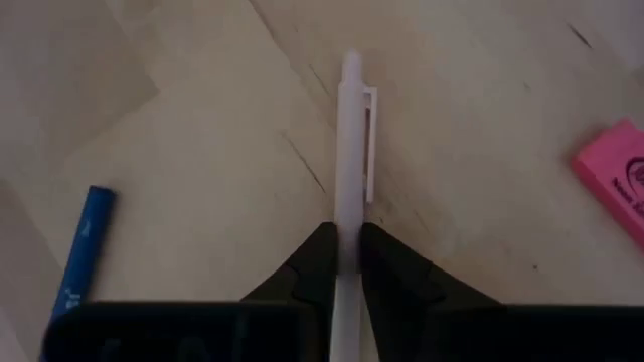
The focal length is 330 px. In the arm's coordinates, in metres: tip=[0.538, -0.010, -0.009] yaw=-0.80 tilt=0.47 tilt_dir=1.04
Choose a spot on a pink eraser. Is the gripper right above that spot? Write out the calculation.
Pink eraser: at (609, 161)
Going straight down, the gripper lands at: (354, 240)
Gap right in the picture ~ 0.075 m
Gap up in the picture ~ 0.024 m
Picture right, in the arm's axes = (cos(yaw), sin(yaw)) = (cos(-0.80), sin(-0.80)) = (0.697, -0.717)
Picture up, in the arm's axes = (-sin(yaw), cos(yaw)) = (0.717, 0.697)
Move = gap right * picture right + gap up * picture up = 0.075 * (0.697, -0.717) + 0.024 * (0.717, 0.697) = (0.069, -0.037) m
New position = tip + move = (0.538, -0.010) + (0.069, -0.037) = (0.607, -0.047) m
Distance to move = sqrt(0.069**2 + (-0.037)**2) = 0.078 m
Lined up (within 0.02 m)? 0.078 >= 0.02, so no
